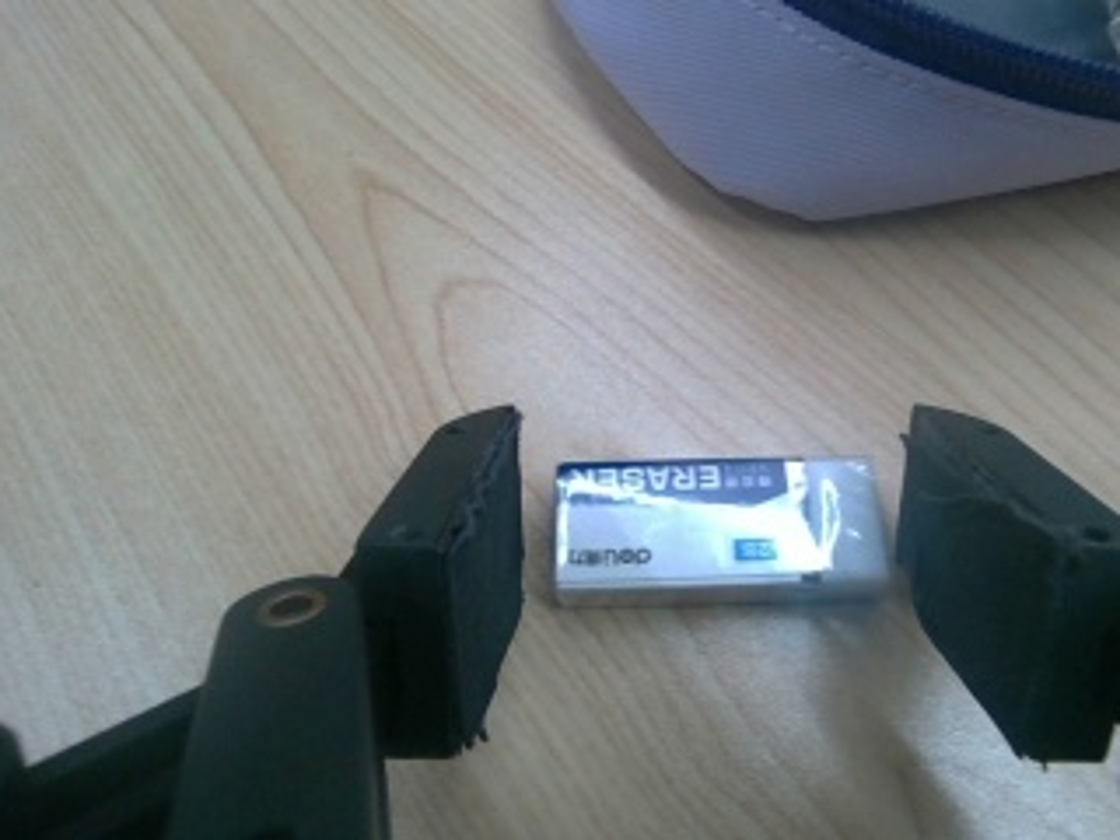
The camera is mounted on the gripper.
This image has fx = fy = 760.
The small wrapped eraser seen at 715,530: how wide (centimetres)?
About 1.8 centimetres across.
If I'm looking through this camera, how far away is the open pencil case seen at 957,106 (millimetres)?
The camera is 108 millimetres from the open pencil case seen at 957,106.
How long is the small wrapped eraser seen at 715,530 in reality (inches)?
I'd say 1.7 inches.
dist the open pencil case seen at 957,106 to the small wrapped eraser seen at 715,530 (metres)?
Around 0.069 metres, point to point.
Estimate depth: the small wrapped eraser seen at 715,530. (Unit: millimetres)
The camera is 98 millimetres from the small wrapped eraser seen at 715,530.
